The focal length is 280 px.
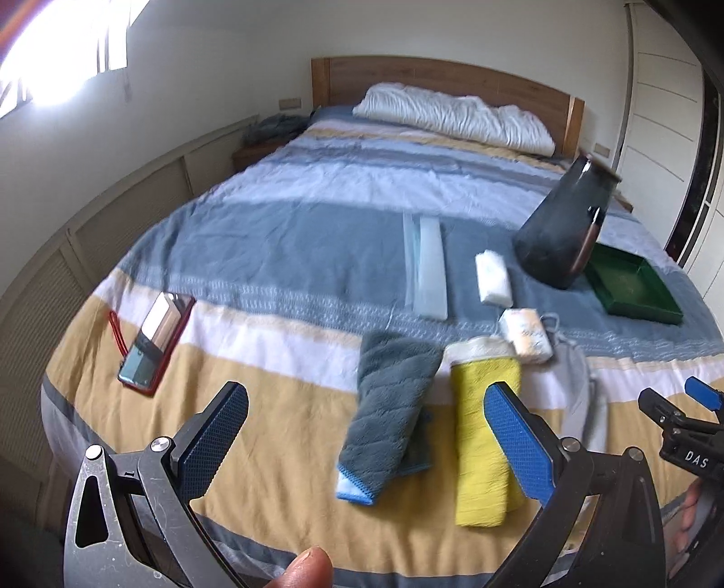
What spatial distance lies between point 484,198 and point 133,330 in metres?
0.793

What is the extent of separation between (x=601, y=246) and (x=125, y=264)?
1.038 meters

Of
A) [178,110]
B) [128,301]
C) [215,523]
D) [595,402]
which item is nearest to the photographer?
[215,523]

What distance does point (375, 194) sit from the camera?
623 mm

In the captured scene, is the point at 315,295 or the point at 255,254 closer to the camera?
the point at 315,295

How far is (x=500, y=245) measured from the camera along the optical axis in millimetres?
484

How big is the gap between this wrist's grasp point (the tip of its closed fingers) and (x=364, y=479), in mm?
114

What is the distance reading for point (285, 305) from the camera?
14.47 inches

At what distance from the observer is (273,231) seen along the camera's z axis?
0.498 metres

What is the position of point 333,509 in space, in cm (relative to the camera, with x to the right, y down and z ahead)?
(-2.9, 17.4, 20.6)

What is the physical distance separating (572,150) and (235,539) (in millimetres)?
2323

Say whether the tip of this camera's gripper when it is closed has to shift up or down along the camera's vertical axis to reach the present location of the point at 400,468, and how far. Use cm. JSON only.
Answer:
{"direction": "down", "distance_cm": 9.6}

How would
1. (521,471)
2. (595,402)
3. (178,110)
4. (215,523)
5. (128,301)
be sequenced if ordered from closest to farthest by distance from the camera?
(521,471) → (215,523) → (595,402) → (128,301) → (178,110)

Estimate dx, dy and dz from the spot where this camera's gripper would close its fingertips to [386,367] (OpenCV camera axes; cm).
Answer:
(1.9, 1.9, 14.0)

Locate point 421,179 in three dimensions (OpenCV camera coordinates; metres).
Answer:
(0.151, -0.363, 0.715)

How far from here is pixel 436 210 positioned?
1.876 feet

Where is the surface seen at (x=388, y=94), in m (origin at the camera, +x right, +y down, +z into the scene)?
(0.107, -1.093, 1.123)

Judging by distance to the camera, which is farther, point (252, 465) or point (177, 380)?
point (177, 380)

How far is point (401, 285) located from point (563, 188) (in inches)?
13.14

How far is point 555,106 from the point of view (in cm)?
116.5

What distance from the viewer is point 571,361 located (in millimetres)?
301

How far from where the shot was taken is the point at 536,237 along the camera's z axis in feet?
1.396

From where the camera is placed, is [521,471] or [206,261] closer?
[521,471]

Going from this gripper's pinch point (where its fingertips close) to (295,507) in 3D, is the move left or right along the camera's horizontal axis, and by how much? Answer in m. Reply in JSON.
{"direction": "left", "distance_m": 0.063}

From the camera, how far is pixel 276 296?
37.9 cm

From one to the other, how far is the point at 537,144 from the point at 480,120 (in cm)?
31.6

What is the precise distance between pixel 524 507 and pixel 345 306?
0.317 meters
